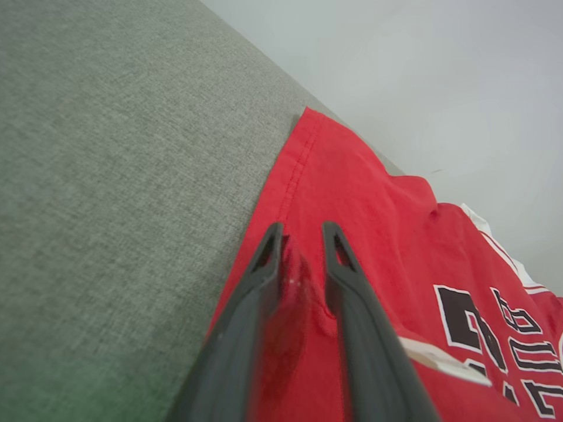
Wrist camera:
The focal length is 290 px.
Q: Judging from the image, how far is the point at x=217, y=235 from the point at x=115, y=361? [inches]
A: 2.1 inches
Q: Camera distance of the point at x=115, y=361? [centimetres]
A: 7.5 centimetres
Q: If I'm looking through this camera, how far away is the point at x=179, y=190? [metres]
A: 0.116 metres
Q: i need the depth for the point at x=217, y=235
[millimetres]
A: 114 millimetres
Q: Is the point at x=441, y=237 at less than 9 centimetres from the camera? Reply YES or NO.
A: NO
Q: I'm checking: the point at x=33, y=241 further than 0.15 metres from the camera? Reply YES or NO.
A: NO
